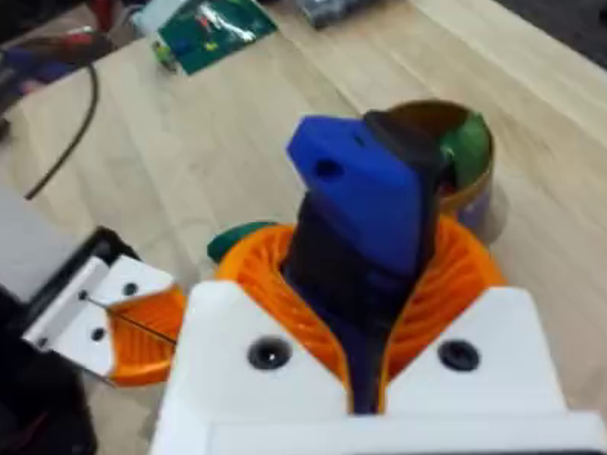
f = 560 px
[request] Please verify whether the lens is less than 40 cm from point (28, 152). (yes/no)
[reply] no
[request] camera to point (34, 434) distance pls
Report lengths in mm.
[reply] 571 mm or so.
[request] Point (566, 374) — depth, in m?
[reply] It's 0.469 m away.
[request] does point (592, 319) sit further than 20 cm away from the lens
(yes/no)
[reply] yes
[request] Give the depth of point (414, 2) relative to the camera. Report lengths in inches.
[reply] Close to 32.9 in.
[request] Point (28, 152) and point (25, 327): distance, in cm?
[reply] It comes to 53.5 cm.
